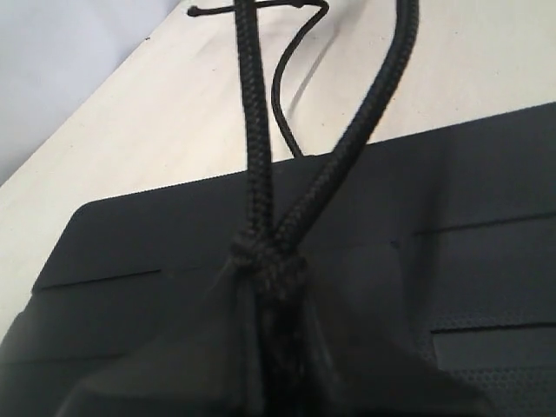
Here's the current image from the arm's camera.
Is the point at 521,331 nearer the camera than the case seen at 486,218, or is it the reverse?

the point at 521,331

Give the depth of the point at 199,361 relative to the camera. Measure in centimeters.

6.4 cm

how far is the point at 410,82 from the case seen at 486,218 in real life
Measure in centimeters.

20.8 cm

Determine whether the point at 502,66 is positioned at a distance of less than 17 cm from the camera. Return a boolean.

false

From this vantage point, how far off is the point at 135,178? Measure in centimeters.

36.8 cm

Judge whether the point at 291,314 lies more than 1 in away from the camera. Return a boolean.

true

